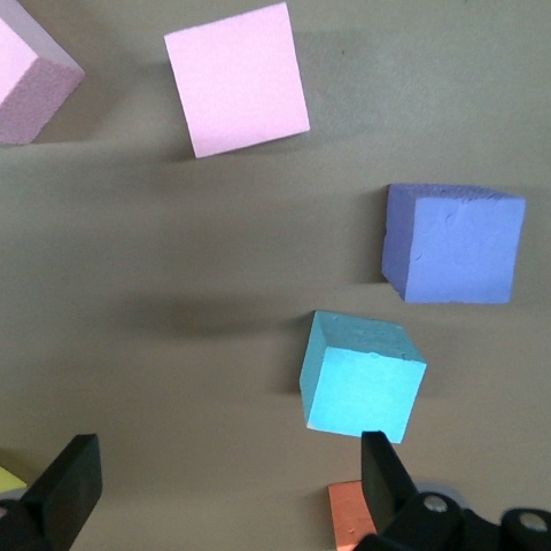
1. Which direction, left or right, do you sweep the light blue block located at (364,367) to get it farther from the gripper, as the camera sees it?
right
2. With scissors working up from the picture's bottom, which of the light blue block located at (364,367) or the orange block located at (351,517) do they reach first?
the orange block
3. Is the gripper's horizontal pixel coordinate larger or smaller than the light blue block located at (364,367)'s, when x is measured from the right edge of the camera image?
larger
